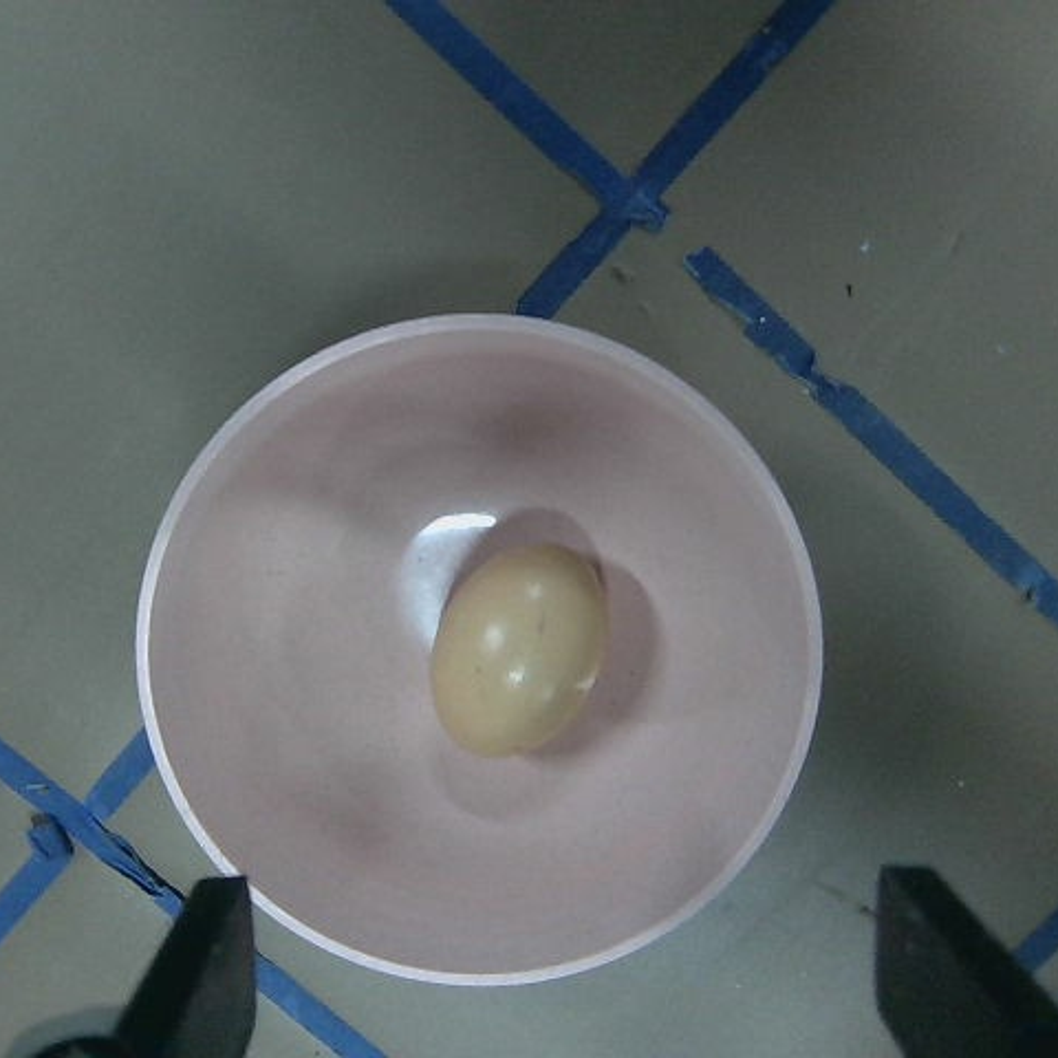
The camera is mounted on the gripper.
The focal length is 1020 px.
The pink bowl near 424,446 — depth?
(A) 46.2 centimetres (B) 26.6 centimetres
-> (B)
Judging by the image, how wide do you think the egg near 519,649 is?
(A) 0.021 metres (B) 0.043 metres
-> (B)
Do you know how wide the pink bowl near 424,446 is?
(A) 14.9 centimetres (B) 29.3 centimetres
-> (A)
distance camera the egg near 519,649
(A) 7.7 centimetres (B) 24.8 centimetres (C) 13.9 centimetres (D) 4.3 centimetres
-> (B)
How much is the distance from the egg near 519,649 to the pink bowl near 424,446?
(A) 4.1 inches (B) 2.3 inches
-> (B)
